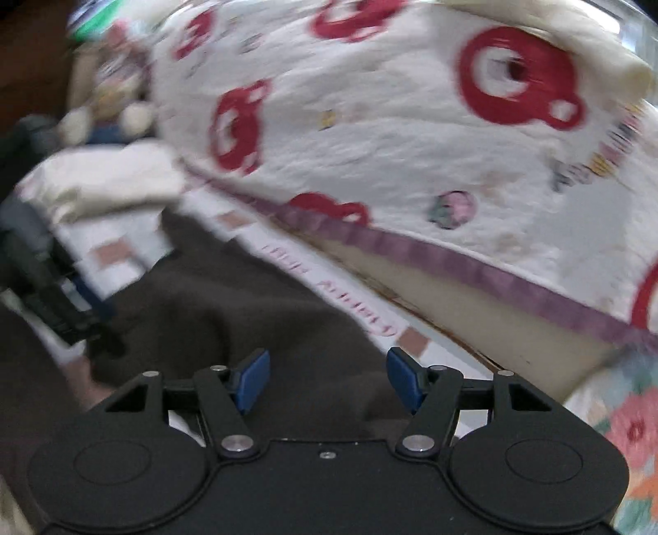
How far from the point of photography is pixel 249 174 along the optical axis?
660mm

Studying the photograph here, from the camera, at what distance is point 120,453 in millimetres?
45

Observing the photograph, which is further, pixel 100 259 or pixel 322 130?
pixel 322 130

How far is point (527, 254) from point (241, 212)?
55.8 cm

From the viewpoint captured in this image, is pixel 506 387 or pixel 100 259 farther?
pixel 100 259

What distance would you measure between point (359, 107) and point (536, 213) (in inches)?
13.66

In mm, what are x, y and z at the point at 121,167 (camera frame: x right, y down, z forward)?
(-419, -237, 489)

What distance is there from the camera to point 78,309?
0.167 meters

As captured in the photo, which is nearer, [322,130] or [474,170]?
[474,170]

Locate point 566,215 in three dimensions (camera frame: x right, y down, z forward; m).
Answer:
(0.352, -0.102, 0.344)

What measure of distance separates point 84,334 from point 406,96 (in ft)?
1.747

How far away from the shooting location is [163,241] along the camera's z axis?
1.506 feet

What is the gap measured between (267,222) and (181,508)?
2.074 ft

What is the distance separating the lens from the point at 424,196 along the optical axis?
1.546 ft

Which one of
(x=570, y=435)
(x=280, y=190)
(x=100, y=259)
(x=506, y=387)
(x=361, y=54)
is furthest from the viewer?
(x=280, y=190)

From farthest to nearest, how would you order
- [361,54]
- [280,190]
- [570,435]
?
[280,190] → [361,54] → [570,435]

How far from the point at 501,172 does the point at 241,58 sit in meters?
0.649

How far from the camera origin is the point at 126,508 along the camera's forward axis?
3.2cm

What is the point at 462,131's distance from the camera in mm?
403

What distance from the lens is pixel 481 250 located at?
0.434 m

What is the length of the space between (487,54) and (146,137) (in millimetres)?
970

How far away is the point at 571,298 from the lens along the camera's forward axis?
352mm

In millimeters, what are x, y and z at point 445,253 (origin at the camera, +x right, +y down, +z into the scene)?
(189, -49, 469)
